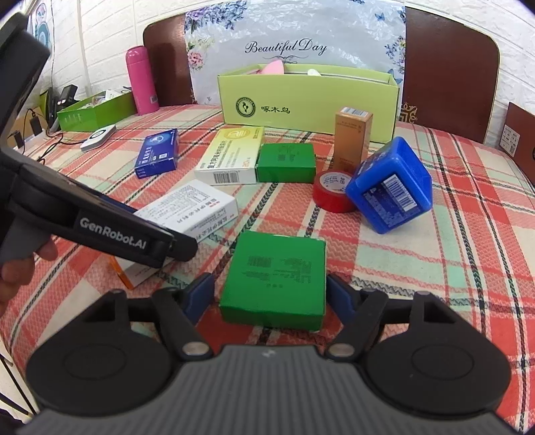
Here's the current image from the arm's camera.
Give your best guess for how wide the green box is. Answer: I'd estimate 2.1 inches.
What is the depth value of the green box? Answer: 5.1 inches from the camera.
